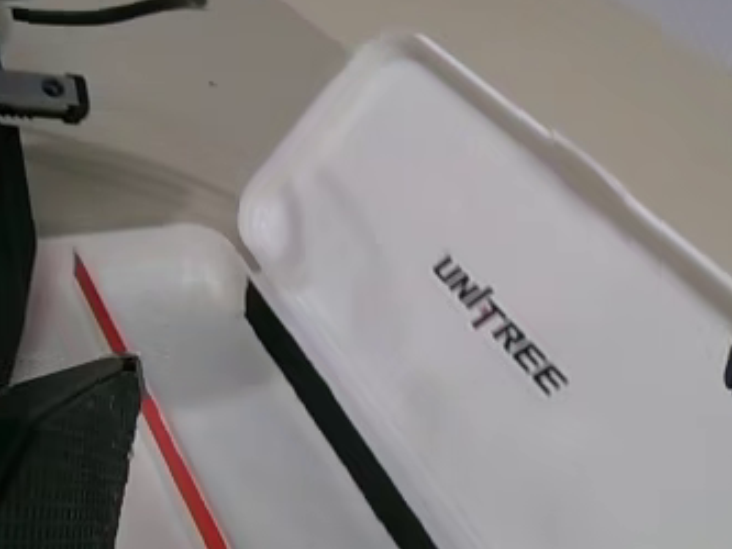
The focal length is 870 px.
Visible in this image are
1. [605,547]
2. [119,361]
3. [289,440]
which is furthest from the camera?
[289,440]

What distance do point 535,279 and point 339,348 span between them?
0.064m

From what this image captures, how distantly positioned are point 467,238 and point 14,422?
17.6 cm

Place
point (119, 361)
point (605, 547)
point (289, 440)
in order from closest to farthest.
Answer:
point (119, 361)
point (605, 547)
point (289, 440)

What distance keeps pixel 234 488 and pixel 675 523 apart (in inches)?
4.48

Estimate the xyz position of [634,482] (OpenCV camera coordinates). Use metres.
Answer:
(0.061, 0.047, 0.194)

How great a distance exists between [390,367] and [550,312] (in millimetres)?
50

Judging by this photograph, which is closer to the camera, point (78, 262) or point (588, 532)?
point (588, 532)

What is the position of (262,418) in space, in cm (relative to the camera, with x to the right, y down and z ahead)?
(-3.1, 4.3, 25.9)

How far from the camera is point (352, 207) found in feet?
0.875

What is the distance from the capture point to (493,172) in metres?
0.237

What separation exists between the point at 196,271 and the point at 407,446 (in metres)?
0.102

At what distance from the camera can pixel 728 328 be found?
7.35 inches

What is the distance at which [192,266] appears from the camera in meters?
0.292

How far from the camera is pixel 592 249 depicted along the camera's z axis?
8.39 inches

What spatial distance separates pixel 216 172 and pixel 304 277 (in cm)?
11.2

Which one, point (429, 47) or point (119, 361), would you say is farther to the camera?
point (429, 47)

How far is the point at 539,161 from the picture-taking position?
22.7 cm

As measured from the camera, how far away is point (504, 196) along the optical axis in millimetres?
232

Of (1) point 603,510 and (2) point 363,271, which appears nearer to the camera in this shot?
(1) point 603,510

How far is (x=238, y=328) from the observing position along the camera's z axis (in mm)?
289

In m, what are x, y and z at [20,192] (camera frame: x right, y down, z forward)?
(-0.097, -0.023, 0.244)

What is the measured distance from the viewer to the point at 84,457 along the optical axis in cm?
8.3
